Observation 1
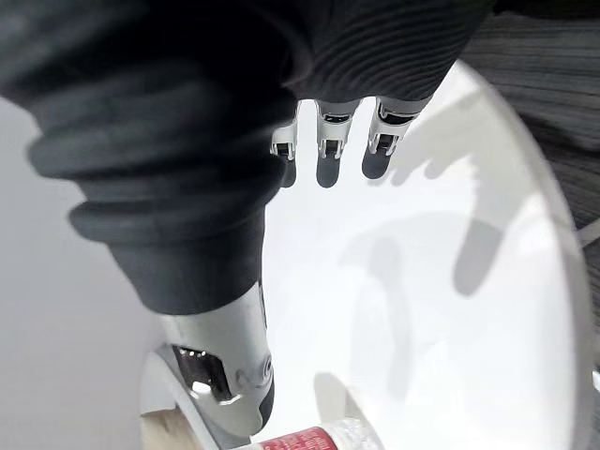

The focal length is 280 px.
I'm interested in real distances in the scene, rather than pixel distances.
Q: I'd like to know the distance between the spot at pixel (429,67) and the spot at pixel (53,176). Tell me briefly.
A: Roughly 8.2 cm in a straight line.
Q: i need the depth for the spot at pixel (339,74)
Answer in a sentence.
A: The spot at pixel (339,74) sits about 6.5 cm away.
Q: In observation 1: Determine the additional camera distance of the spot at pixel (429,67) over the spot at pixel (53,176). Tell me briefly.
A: Roughly 2.3 cm farther from the camera.
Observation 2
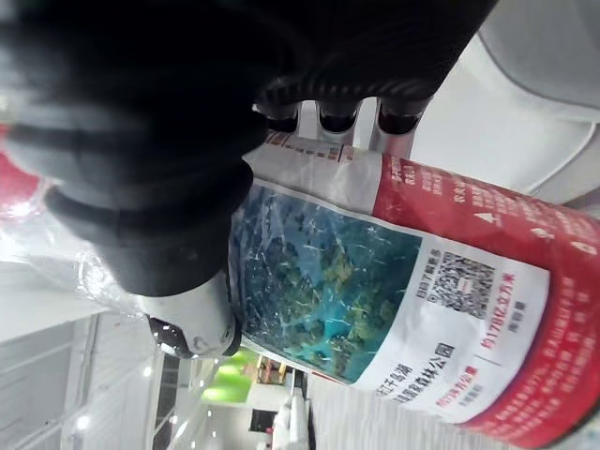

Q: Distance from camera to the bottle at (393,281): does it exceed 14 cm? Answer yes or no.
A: No
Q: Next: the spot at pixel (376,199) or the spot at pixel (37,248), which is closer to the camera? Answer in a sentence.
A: That's the spot at pixel (376,199).
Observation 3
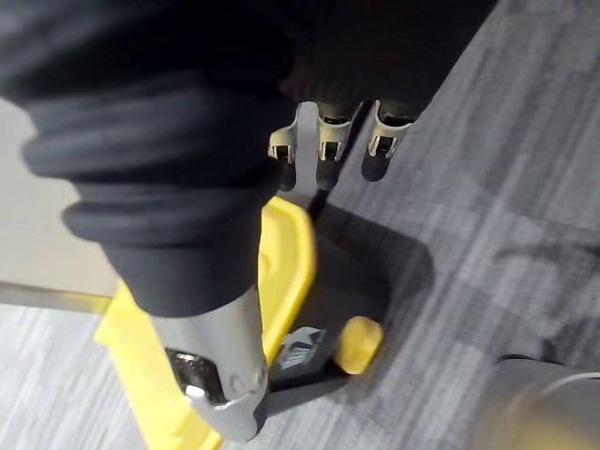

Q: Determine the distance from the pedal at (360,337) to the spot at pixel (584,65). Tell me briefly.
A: About 66.5 cm apart.
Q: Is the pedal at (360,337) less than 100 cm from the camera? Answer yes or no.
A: Yes
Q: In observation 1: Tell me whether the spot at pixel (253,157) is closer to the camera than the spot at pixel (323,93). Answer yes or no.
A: Yes
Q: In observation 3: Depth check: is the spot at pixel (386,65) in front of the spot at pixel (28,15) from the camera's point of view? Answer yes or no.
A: No
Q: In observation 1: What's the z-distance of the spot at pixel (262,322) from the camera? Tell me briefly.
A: Estimated at 6.5 cm.
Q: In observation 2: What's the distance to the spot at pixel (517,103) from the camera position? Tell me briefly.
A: Roughly 42.9 cm from the viewpoint.
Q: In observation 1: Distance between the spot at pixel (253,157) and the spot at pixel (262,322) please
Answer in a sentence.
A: The distance is about 3.7 cm.
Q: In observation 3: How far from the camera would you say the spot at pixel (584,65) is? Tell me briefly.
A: Maybe 51.2 cm.
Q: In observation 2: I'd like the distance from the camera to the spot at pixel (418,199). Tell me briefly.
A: 7.0 cm or so.
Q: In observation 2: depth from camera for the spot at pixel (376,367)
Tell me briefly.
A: Looks like 6.8 cm.
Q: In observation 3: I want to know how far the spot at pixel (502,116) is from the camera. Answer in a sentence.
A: That's 57.4 cm.
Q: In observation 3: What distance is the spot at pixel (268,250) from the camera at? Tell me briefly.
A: Somewhere near 30.6 cm.
